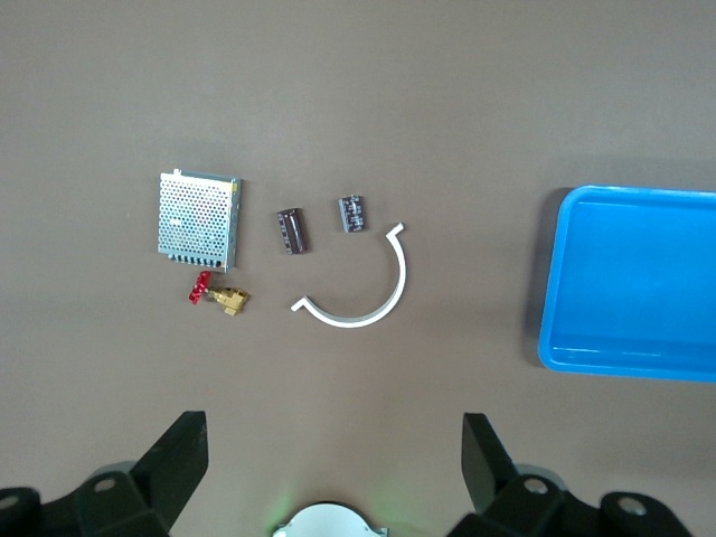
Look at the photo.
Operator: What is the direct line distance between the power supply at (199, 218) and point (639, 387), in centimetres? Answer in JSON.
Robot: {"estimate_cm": 69.2}
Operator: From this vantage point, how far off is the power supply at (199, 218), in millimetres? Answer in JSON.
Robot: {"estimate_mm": 593}
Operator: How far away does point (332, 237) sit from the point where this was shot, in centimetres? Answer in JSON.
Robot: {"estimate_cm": 62.6}
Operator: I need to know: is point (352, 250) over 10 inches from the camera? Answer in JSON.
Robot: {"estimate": true}
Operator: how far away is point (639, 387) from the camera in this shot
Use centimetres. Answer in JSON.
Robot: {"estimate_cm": 65.3}
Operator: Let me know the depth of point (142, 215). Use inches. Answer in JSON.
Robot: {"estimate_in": 24.9}
